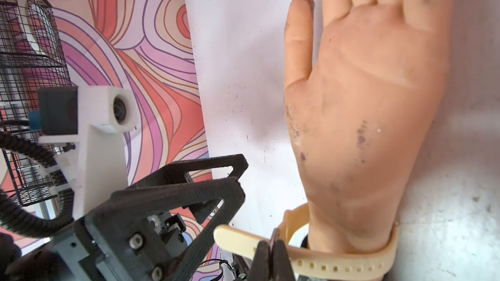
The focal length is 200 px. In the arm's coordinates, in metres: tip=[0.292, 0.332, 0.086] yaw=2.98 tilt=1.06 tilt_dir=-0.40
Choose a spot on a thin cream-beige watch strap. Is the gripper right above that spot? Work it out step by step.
Thin cream-beige watch strap: at (342, 266)
Spot straight below the gripper: (334, 227)
Offset right in the image: about 0.012 m
Offset up in the image: about -0.011 m
Image right, in the arm's axes = (cos(yaw), sin(yaw)) = (cos(2.98), sin(2.98)) = (-0.987, 0.161)
Image up, in the arm's axes = (-sin(yaw), cos(yaw)) = (-0.161, -0.987)
Move = offset right * image right + offset up * image up = 0.012 * (-0.987, 0.161) + (-0.011) * (-0.161, -0.987) = (-0.010, 0.013) m
Goal = tip + move = (0.292, 0.332) + (-0.010, 0.013) = (0.282, 0.345) m
Length of the move = sqrt((-0.010)^2 + 0.013^2) = 0.016 m
Lined up (within 0.02 m)? 0.016 < 0.02, so yes
